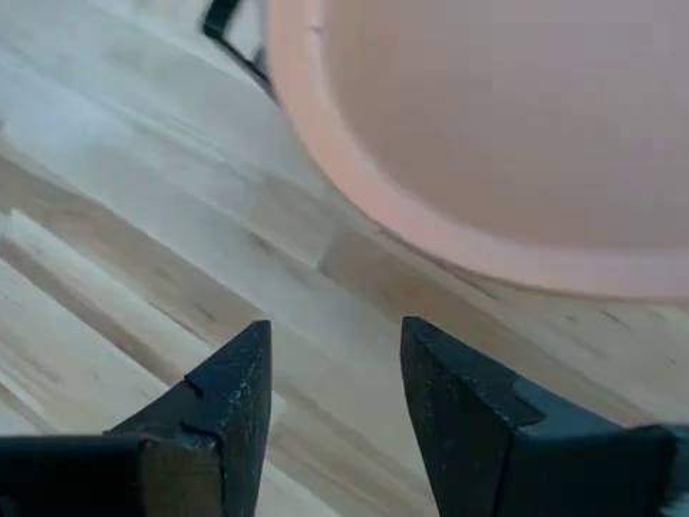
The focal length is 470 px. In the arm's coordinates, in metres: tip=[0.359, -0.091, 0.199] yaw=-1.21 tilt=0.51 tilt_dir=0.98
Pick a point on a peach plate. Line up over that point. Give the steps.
Peach plate: pixel (516, 129)
Where the gripper would land: (409, 302)
Error right in the picture ≈ 0.045 m
Error up in the picture ≈ 0.060 m
Picture right, in the arm's axes = (cos(yaw), sin(yaw)) = (cos(-1.21), sin(-1.21)) = (0.353, -0.936)
Picture up, in the arm's axes = (-sin(yaw), cos(yaw)) = (0.936, 0.353)
Move = error right × picture right + error up × picture up = 0.045 × (0.353, -0.936) + 0.060 × (0.936, 0.353) = (0.072, -0.021) m
Goal = tip + move = (0.359, -0.091) + (0.072, -0.021) = (0.431, -0.112) m
Distance to move = √(0.072² + (-0.021)²) = 0.075 m
Lined up to begin with (within 0.02 m)? 0.075 ≥ 0.02, so no
